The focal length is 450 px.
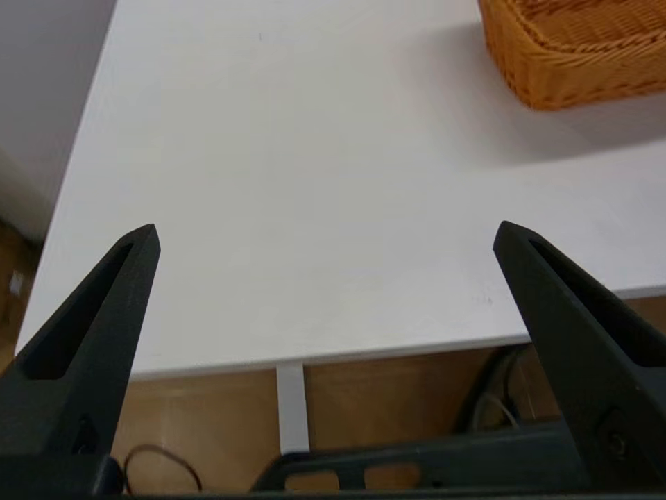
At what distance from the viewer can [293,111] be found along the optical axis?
451mm

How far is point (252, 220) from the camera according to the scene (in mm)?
386

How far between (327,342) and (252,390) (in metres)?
0.696

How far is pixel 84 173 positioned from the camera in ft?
1.402

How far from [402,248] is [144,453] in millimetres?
828

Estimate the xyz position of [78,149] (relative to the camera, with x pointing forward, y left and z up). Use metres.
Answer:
(0.445, 0.264, 0.104)

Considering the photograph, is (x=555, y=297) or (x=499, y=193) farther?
(x=499, y=193)

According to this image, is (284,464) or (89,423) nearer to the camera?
(89,423)

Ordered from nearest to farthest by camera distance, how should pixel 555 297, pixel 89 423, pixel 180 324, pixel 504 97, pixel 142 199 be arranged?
pixel 89 423 < pixel 555 297 < pixel 180 324 < pixel 142 199 < pixel 504 97

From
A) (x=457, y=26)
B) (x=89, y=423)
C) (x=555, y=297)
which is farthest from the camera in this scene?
(x=457, y=26)

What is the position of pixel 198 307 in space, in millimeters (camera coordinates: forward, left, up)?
(347, 107, -46)

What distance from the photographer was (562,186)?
0.384 m

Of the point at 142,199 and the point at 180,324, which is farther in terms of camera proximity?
the point at 142,199

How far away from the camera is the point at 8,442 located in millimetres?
59

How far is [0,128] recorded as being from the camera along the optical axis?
803 mm

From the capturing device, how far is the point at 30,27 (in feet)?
2.144

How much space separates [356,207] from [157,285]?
0.179m

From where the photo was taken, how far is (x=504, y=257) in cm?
12.3

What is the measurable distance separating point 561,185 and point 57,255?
43.7 centimetres

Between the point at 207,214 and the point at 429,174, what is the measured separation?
0.650ft

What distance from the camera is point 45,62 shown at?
2.310ft

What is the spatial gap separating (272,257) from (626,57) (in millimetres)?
298

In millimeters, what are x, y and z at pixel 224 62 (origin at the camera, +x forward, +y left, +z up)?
(498, 123, 211)
